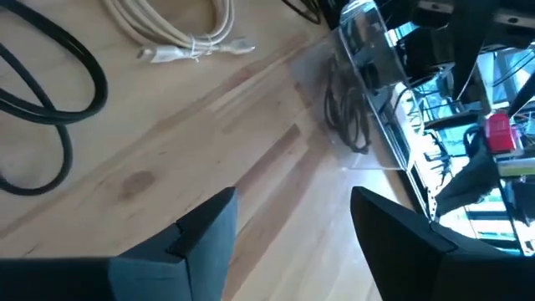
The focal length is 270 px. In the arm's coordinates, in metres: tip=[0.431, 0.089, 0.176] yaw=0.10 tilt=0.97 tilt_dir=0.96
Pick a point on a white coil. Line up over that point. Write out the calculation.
White coil: pixel (184, 37)
Going straight down, the gripper lands at: (141, 218)
Gap right in the image: about 0.004 m
Gap up in the image: about 0.176 m
Image right, in the arm's axes = (cos(yaw), sin(yaw)) = (cos(0.10), sin(0.10)) = (0.995, 0.100)
Image up, in the arm's axes = (-sin(yaw), cos(yaw)) = (-0.100, 0.995)
Move = gap right * image right + gap up * image up = 0.004 * (0.995, 0.100) + 0.176 * (-0.100, 0.995) = (-0.014, 0.176) m
Target = tip + move = (0.431, 0.089) + (-0.014, 0.176) = (0.417, 0.265) m
Length of the move = sqrt((-0.014)^2 + 0.176^2) = 0.177 m
Lined up to begin with (within 0.02 m)? 0.177 >= 0.02, so no
